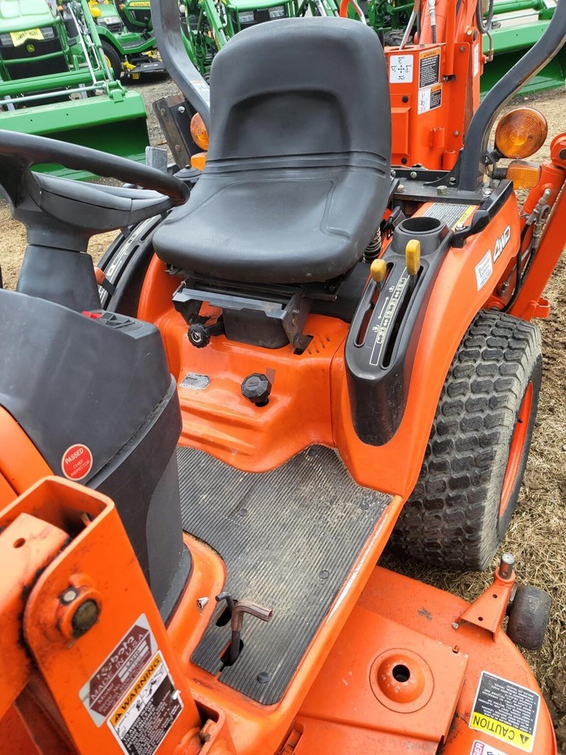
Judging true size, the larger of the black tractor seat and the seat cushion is the black tractor seat.
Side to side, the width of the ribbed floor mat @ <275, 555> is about thirty centimetres.
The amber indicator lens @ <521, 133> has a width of twelve centimetres.
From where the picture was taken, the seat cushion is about one hundred sixty-two centimetres away.
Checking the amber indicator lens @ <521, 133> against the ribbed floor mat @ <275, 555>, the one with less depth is the ribbed floor mat.
